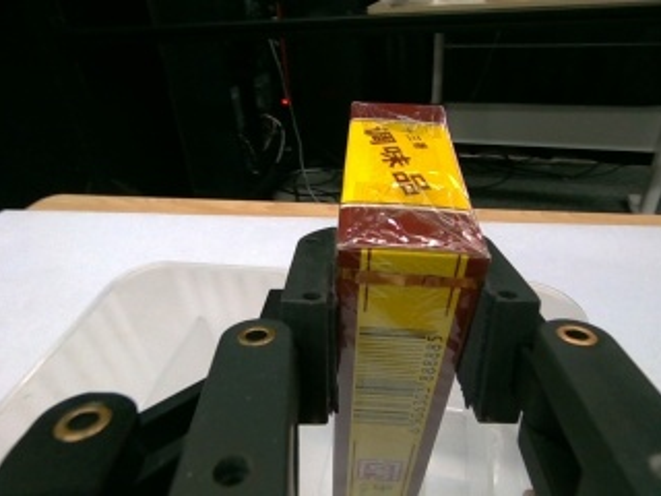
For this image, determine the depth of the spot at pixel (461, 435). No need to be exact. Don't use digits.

two hundred forty-four millimetres

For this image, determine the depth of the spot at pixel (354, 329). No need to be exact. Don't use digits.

eighty millimetres

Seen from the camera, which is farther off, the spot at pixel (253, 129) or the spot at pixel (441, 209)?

the spot at pixel (253, 129)

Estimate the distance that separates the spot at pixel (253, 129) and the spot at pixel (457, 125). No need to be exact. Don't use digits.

eight hundred one millimetres

